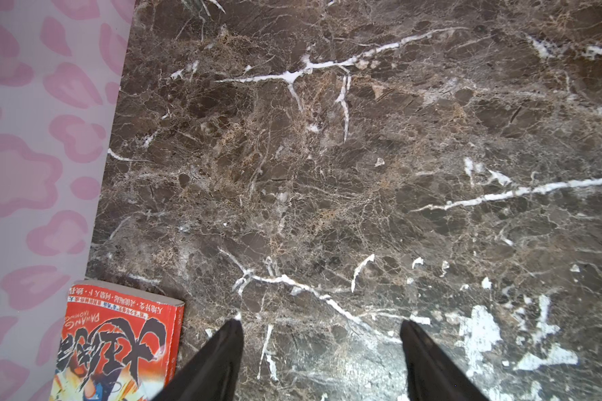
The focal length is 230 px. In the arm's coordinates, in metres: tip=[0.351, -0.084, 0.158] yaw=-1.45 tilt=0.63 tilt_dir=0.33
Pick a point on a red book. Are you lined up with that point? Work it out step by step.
Red book: pixel (116, 358)
Where the gripper would land if lowered straight down: (340, 277)
Error right in the image ≈ -0.258 m
Error up in the image ≈ -0.090 m
Image right, in the arm's axes = (cos(yaw), sin(yaw)) = (cos(-1.45), sin(-1.45)) = (0.121, -0.993)
Image up, in the arm's axes = (-sin(yaw), cos(yaw)) = (0.993, 0.121)
Move = error right × image right + error up × image up = -0.258 × (0.121, -0.993) + (-0.090) × (0.993, 0.121) = (-0.121, 0.245) m
New position = tip + move = (0.351, -0.084) + (-0.121, 0.245) = (0.230, 0.161) m
Length of the move = √((-0.121)² + 0.245²) = 0.273 m
Lined up (within 0.02 m)? 0.273 ≥ 0.02, so no
